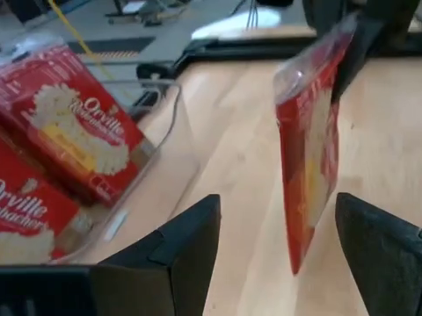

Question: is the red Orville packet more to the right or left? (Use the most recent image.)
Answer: Left

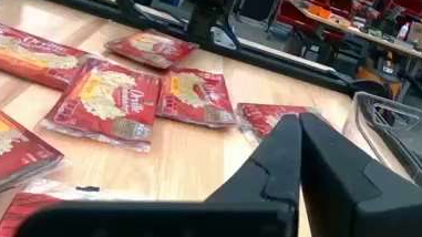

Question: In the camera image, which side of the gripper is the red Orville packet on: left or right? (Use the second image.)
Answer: Left

